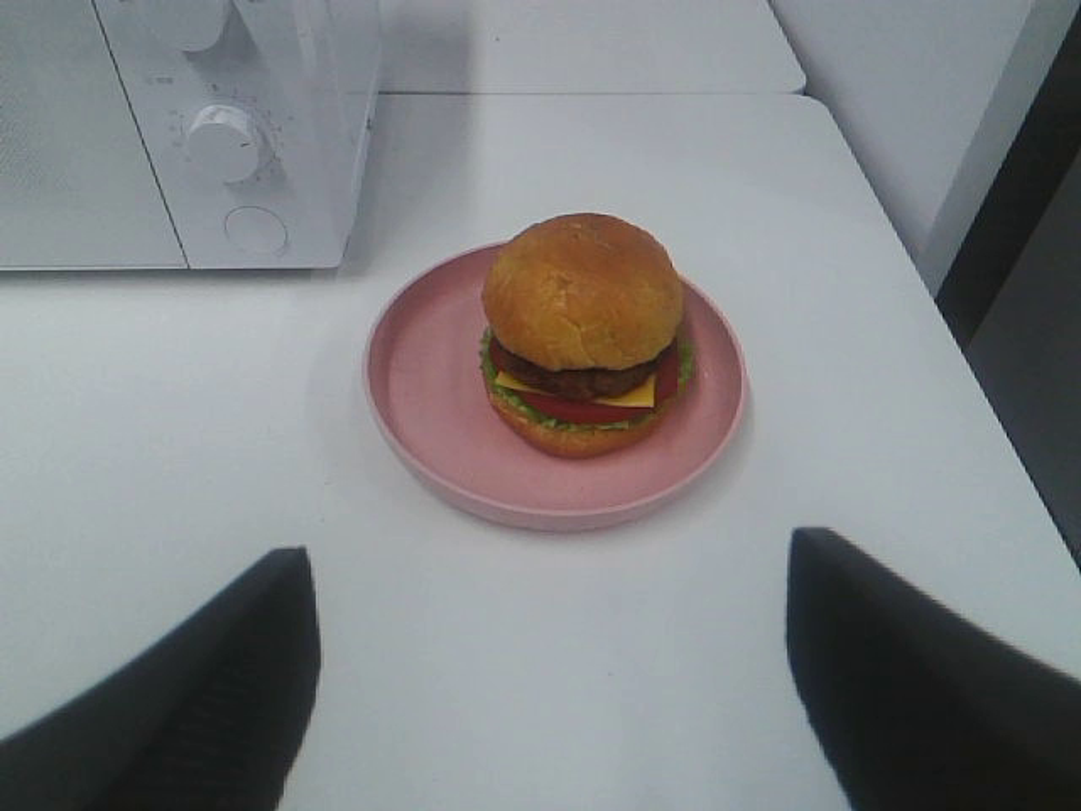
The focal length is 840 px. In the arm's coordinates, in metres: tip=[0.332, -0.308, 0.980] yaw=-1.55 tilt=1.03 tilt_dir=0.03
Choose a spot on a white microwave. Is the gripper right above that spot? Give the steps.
White microwave: pixel (169, 117)
Going straight down, the gripper lands: below the image
Gap right in the image ≈ -0.188 m
Gap up in the image ≈ 0.332 m
Image right, in the arm's axes = (cos(yaw), sin(yaw)) = (cos(-1.55), sin(-1.55)) = (0.021, -1.000)
Image up, in the arm's axes = (-sin(yaw), cos(yaw)) = (1.000, 0.021)
Move = gap right × image right + gap up × image up = -0.188 × (0.021, -1.000) + 0.332 × (1.000, 0.021) = (0.328, 0.195) m
Goal = tip + move = (0.332, -0.308) + (0.328, 0.195) = (0.660, -0.113) m
Length of the move = √(0.328² + 0.195²) = 0.382 m
Lined up (within 0.02 m)? 0.382 ≥ 0.02, so no
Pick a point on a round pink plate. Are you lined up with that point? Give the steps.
Round pink plate: pixel (433, 396)
Going straight down, the gripper lands: below the image
Gap right in the image ≈ -0.054 m
Gap up in the image ≈ 0.226 m
Image right, in the arm's axes = (cos(yaw), sin(yaw)) = (cos(-1.55), sin(-1.55)) = (0.021, -1.000)
Image up, in the arm's axes = (-sin(yaw), cos(yaw)) = (1.000, 0.021)
Move = gap right × image right + gap up × image up = -0.054 × (0.021, -1.000) + 0.226 × (1.000, 0.021) = (0.225, 0.059) m
Goal = tip + move = (0.332, -0.308) + (0.225, 0.059) = (0.557, -0.249) m
Length of the move = √(0.225² + 0.059²) = 0.233 m
Lined up (within 0.02 m)? 0.233 ≥ 0.02, so no
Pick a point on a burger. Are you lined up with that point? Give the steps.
Burger: pixel (585, 333)
Going straight down, the gripper lands: below the image
Gap right in the image ≈ 0.024 m
Gap up in the image ≈ 0.207 m
Image right, in the arm's axes = (cos(yaw), sin(yaw)) = (cos(-1.55), sin(-1.55)) = (0.021, -1.000)
Image up, in the arm's axes = (-sin(yaw), cos(yaw)) = (1.000, 0.021)
Move = gap right × image right + gap up × image up = 0.024 × (0.021, -1.000) + 0.207 × (1.000, 0.021) = (0.208, -0.020) m
Goal = tip + move = (0.332, -0.308) + (0.208, -0.020) = (0.540, -0.328) m
Length of the move = √(0.208² + (-0.020)²) = 0.209 m
Lined up (within 0.02 m)? 0.209 ≥ 0.02, so no
